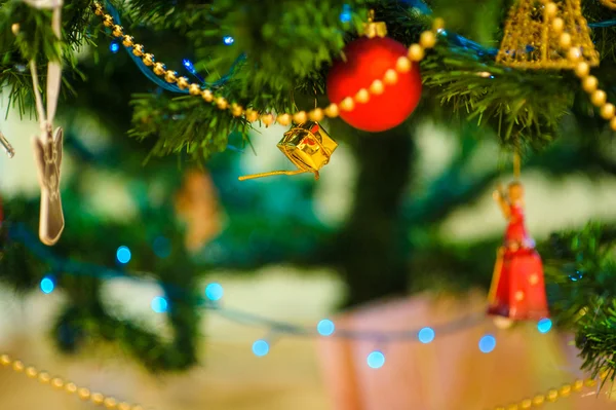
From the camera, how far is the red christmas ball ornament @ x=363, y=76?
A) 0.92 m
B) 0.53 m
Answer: B
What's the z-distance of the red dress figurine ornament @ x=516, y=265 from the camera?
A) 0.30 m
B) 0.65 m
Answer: B
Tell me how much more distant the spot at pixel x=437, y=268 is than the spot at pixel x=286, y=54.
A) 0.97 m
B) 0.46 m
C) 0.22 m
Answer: B
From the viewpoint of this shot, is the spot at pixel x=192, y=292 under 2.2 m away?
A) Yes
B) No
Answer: A
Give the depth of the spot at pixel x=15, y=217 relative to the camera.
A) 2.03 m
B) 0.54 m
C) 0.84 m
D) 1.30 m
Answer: C
